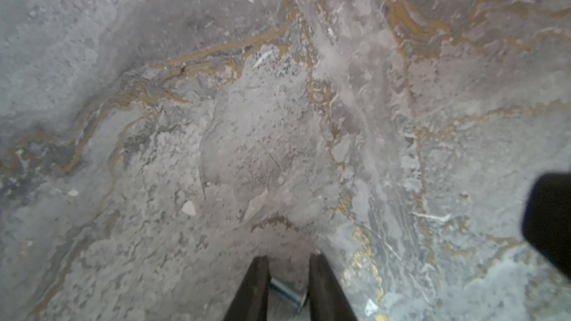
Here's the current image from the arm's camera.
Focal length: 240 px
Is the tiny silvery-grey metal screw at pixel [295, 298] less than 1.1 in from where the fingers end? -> Yes
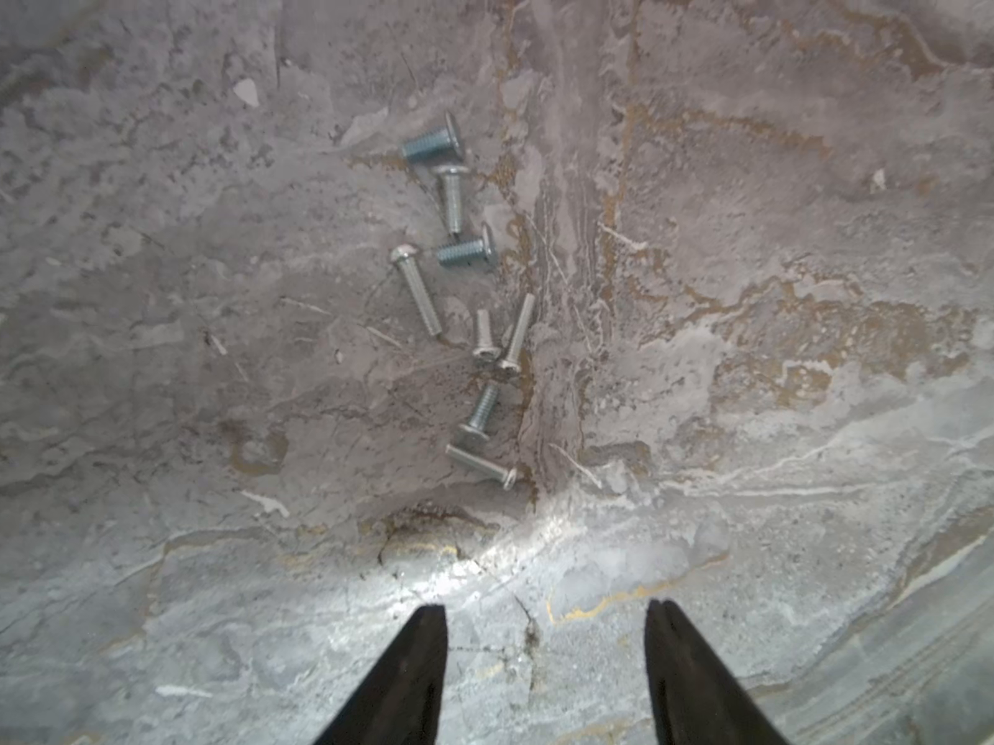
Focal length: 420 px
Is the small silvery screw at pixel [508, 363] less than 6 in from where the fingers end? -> Yes
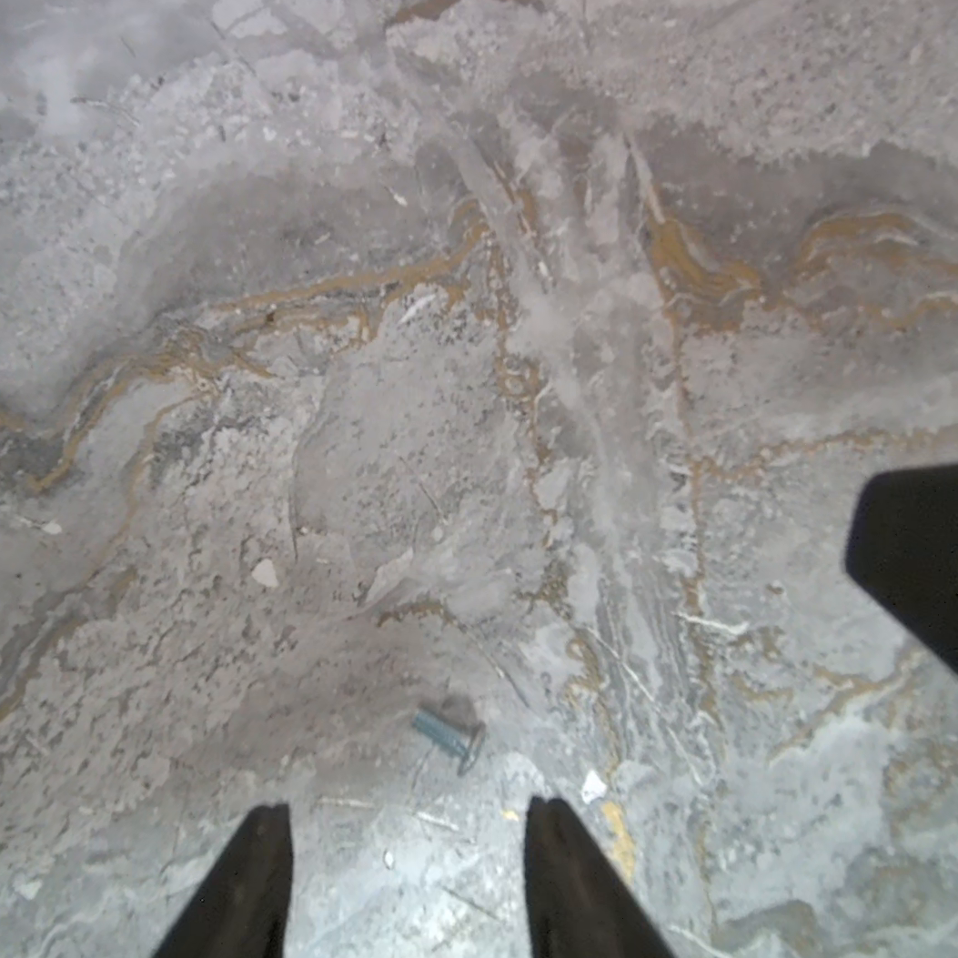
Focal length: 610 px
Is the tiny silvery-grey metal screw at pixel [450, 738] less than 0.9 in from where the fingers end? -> No
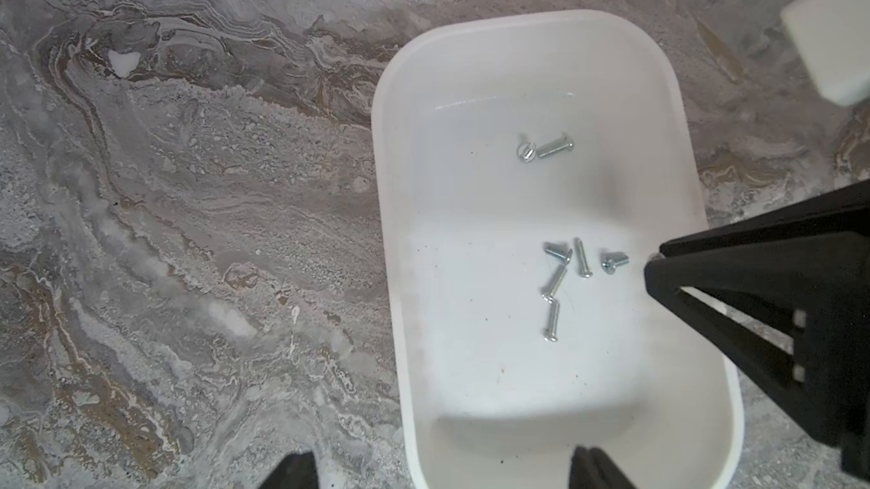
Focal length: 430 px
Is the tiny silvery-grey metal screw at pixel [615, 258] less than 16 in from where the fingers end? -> Yes
